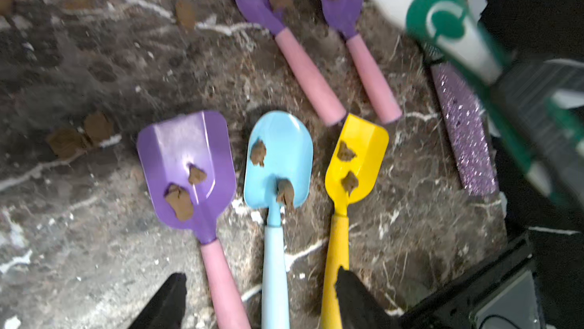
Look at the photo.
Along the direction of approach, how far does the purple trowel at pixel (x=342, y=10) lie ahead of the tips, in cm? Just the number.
27.4

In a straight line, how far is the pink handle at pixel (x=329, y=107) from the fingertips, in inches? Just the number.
7.7

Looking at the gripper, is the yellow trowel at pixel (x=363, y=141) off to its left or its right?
right

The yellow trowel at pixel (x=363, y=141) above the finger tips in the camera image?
Yes

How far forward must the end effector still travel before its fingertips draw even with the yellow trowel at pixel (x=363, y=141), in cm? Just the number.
19.9

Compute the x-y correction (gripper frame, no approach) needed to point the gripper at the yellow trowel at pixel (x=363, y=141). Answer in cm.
11.9 to the right, 5.5 down

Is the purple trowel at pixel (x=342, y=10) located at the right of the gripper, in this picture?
Yes

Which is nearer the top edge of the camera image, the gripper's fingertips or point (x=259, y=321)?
The gripper's fingertips

